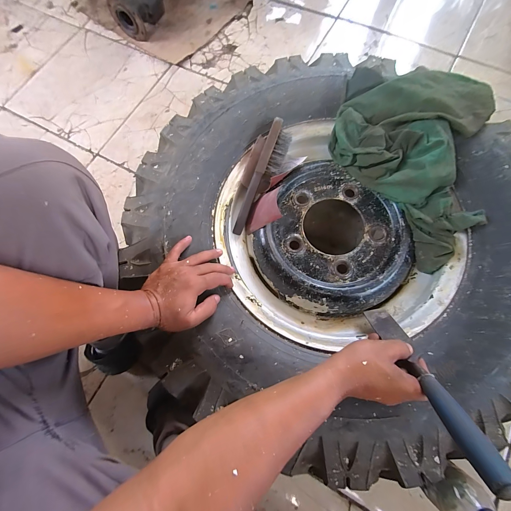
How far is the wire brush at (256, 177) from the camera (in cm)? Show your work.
Edge pixels: (288, 138), (233, 231)
True size across the view ~ 20.8 cm
Size in the image = sqrt((288 - 233)**2 + (231 - 138)**2) = 108 px
Focal length ~ 250 px
Distance from the camera = focal length * true size / size in the image = 250 * 20.8 / 108 = 48.1 cm
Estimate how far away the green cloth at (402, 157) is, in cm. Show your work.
Edge pixels: (421, 67), (423, 272)
True size across the view ~ 37.7 cm
Size in the image = sqrt((423 - 421)**2 + (272 - 67)**2) = 205 px
Distance from the camera = focal length * true size / size in the image = 250 * 37.7 / 205 = 46.0 cm
